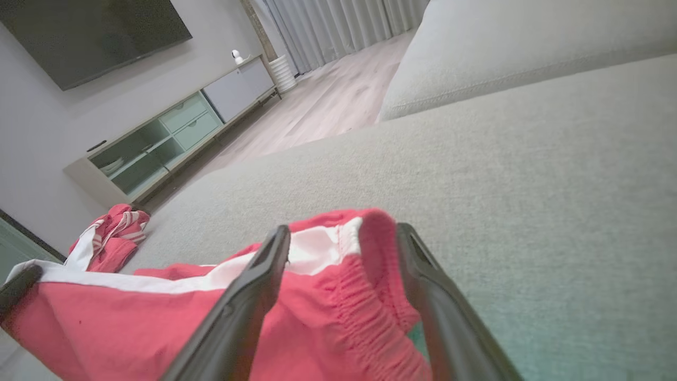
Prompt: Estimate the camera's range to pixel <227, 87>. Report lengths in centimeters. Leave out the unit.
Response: 231.5

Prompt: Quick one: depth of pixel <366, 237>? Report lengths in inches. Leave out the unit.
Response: 5.0

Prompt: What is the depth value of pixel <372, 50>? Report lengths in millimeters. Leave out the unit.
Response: 2971

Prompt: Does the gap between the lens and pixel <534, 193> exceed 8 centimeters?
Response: Yes.

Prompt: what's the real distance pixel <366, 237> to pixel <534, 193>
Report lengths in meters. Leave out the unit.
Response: 0.117

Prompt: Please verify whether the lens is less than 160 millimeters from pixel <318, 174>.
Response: No.

